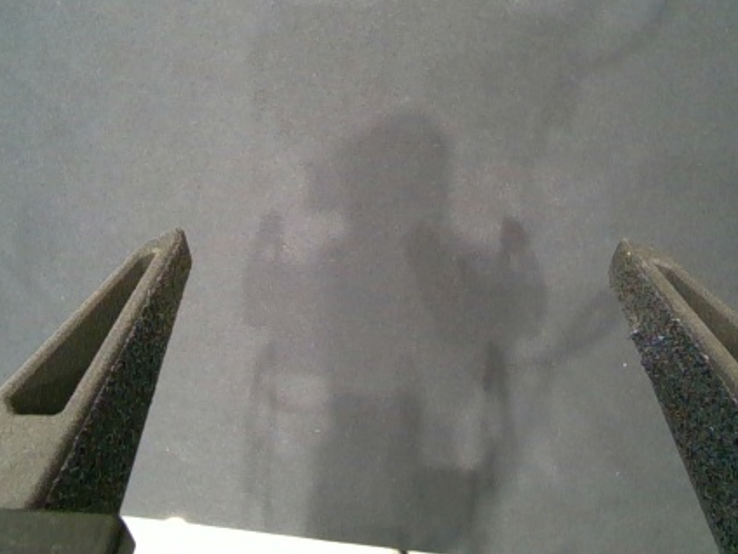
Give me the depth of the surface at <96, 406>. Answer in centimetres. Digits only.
7.8

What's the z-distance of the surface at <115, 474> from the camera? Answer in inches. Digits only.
3.4

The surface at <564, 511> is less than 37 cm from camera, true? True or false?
True.

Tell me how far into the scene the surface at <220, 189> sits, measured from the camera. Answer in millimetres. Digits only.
246

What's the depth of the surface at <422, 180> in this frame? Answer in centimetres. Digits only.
24.2

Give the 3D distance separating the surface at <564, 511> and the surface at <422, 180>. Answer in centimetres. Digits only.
17.2

